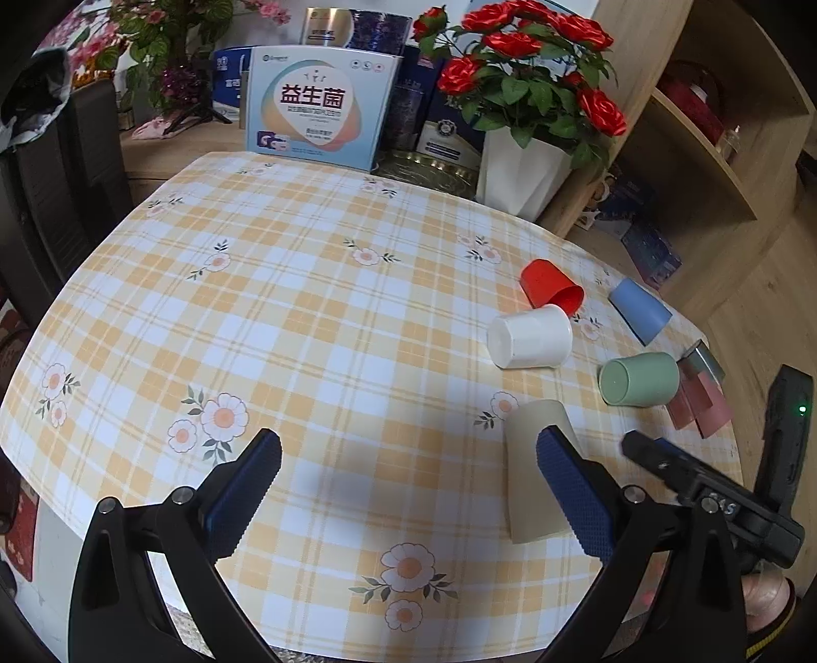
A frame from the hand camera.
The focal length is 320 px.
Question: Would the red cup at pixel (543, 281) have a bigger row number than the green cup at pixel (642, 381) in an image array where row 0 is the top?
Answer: no

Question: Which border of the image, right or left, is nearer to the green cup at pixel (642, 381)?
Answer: right

